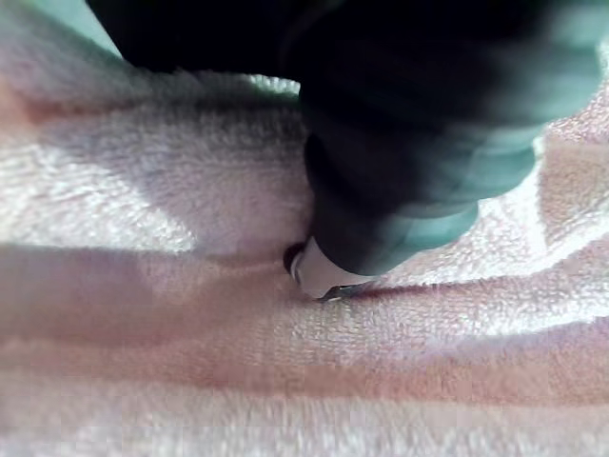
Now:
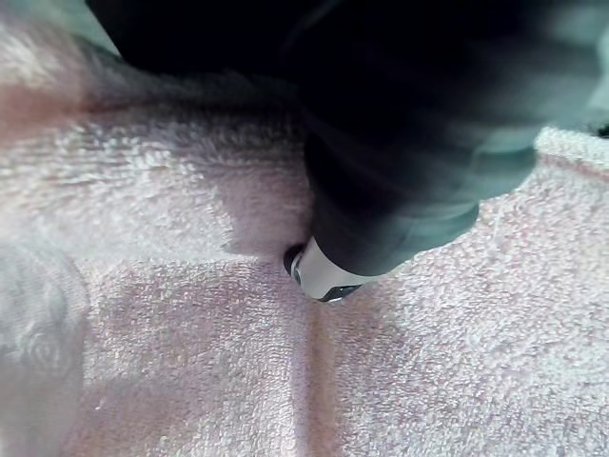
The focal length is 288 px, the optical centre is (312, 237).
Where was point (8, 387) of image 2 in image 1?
out of view
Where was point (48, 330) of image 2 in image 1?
out of view
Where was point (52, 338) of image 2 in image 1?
out of view
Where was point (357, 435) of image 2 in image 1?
out of view
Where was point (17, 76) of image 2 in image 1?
out of view
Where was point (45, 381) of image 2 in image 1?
out of view
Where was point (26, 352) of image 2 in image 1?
out of view
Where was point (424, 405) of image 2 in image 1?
out of view
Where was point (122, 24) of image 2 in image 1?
on the gripper
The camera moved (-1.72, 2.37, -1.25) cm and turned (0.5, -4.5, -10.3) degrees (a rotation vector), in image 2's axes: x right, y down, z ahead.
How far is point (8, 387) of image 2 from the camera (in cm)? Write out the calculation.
Same point in image 1: out of view, so can't triangulate
Estimated depth ~ 10.8 cm
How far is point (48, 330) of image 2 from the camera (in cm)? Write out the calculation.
Same point in image 1: out of view, so can't triangulate
Estimated depth ~ 12.1 cm
